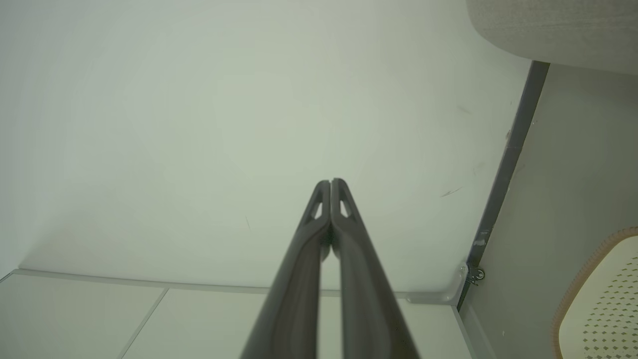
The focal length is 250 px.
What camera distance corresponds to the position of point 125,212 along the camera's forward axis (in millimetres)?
856

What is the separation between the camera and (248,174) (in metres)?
0.764

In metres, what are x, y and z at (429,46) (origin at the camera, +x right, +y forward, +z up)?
(0.266, 0.592, 0.373)

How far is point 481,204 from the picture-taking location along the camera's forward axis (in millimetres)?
791

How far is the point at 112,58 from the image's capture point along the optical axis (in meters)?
0.622

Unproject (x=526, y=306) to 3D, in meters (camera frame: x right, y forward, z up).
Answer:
(0.552, 0.640, -0.289)

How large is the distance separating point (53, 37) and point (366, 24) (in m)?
0.820

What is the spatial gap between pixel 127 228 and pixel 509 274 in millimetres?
1286

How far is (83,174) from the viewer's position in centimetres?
78.8

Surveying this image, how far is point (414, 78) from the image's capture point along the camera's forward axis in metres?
0.627

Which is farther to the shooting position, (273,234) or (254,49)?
(273,234)

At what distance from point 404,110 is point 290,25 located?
1.171 feet

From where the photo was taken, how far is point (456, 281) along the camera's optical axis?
0.933 metres

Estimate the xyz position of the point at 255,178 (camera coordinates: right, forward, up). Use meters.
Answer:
(-0.202, 0.771, 0.065)

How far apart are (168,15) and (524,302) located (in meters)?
1.176

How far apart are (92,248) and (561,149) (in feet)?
5.072

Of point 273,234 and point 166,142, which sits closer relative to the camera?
point 166,142

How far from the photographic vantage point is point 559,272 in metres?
0.545

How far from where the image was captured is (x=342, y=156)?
729 millimetres

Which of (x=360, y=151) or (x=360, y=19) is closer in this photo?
(x=360, y=19)

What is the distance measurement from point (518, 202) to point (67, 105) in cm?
133.2
